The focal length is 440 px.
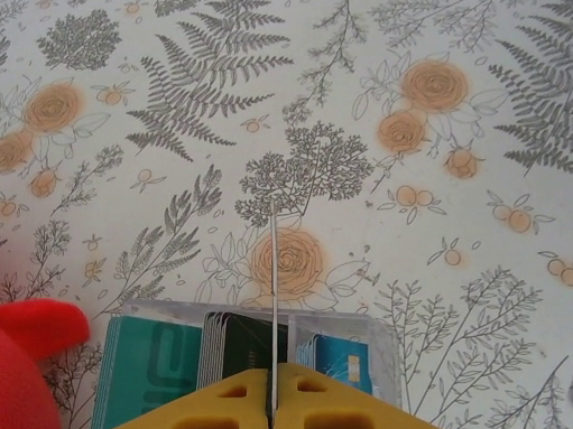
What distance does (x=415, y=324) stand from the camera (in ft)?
0.74

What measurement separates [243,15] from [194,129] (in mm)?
100

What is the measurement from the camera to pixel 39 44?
0.32m

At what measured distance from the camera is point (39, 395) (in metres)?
0.19

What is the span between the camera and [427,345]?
0.22 m

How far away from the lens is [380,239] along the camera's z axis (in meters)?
0.25

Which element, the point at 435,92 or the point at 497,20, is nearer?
the point at 435,92

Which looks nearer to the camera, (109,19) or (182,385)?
(182,385)

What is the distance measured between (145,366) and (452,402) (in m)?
0.14

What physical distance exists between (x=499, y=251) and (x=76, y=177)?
251 mm

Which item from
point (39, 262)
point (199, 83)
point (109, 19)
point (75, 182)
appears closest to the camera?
point (39, 262)

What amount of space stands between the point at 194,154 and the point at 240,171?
0.03m

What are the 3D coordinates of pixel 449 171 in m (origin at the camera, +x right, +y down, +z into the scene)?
(0.093, -0.024, 0.260)

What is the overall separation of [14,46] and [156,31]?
4.28 inches

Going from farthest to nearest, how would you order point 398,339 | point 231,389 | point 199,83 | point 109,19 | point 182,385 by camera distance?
point 109,19 > point 199,83 > point 398,339 > point 182,385 > point 231,389

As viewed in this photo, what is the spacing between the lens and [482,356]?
0.720 ft

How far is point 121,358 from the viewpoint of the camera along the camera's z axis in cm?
16.0

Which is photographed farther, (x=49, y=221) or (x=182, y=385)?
(x=49, y=221)

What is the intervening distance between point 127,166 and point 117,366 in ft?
0.49

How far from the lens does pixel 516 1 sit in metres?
0.31

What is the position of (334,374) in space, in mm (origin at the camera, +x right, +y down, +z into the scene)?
(20, 66, 180)

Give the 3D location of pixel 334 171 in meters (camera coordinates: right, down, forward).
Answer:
(0.028, -0.025, 0.264)

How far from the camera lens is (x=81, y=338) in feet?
0.74
